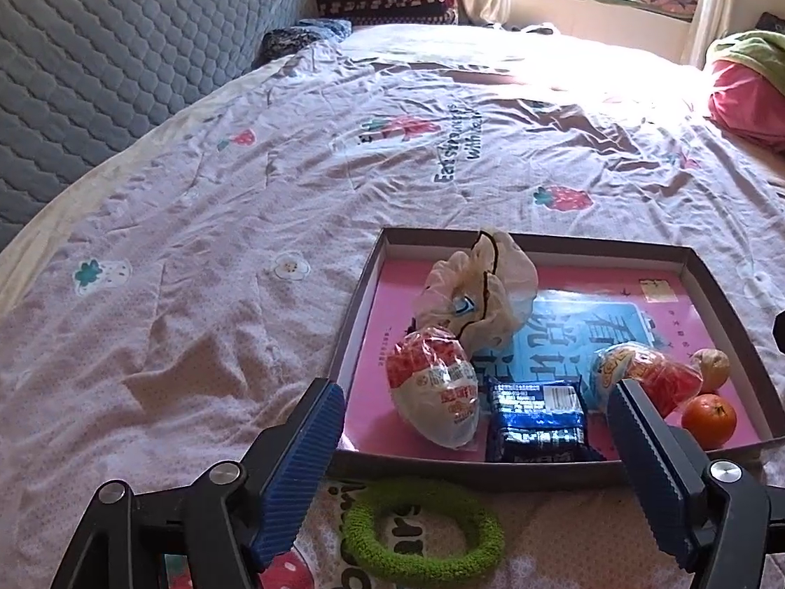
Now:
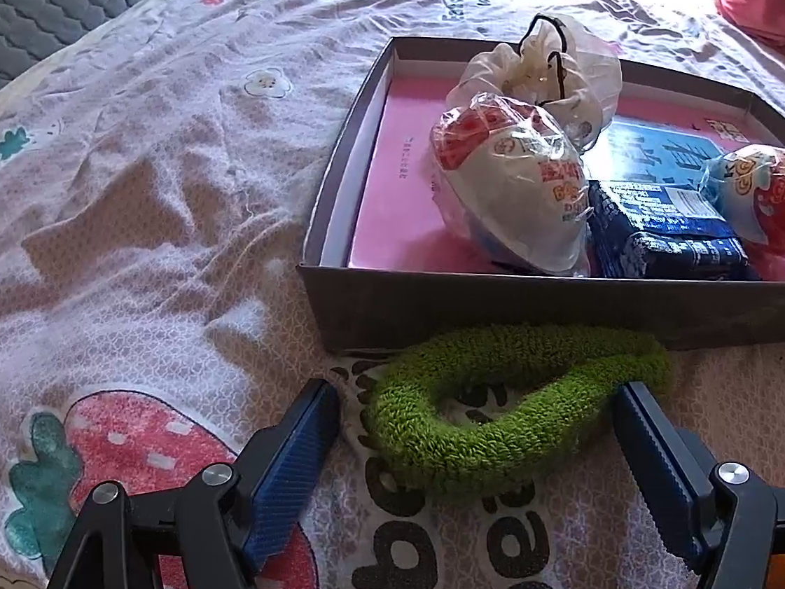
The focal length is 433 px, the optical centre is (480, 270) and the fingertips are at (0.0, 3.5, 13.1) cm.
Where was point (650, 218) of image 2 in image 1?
[519, 415]
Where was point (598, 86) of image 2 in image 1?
[518, 296]
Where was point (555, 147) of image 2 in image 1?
[455, 376]
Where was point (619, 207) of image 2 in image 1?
[500, 407]
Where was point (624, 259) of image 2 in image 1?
[497, 441]
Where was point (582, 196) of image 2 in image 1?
[468, 406]
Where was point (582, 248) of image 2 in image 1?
[475, 431]
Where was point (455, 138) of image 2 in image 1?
[397, 368]
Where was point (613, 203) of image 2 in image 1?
[498, 403]
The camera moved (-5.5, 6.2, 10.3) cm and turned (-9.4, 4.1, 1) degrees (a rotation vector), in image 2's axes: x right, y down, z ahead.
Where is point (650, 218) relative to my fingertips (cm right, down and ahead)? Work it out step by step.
Same point in image 1: (519, 415)
Lens distortion: small
Without the rotation = (519, 415) rotated by (9.4, -4.1, -1) degrees = (489, 339)
Disparity in x = 489 - 650 = -161 px
Pixels from centre = 489 - 480 = 9 px
Depth = (focal length × move right - pixels from centre × move ahead) / disparity = (433 × (-5.5) - 9 × 10.3) / (-161) = (-2381.5 - 92.7) / (-161) = -2474.2 / (-161) = 15.4 cm
Right of the camera ≈ 6.4 cm
Down from the camera ≈ -1.9 cm
From the fingertips = (right, down, depth) - fingertips = (6.4, -1.9, 15.4) - (0.0, 3.5, 13.1) = (6.4, -5.4, 2.3) cm
If I closed now, would that point be between the fingertips? no
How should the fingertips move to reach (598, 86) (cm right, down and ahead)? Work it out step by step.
Same point in image 1: (518, 296)
Lens distortion: too large to triangulate
Depth by eye ≈ 19.3 cm
Right of the camera ≈ 5.8 cm
Down from the camera ≈ -9.0 cm
From the fingertips = (right, down, depth) - fingertips = (5.8, -9.0, 19.3) - (0.0, 3.5, 13.1) = (5.8, -12.5, 6.2) cm
If I closed now, would that point be between the fingertips? no
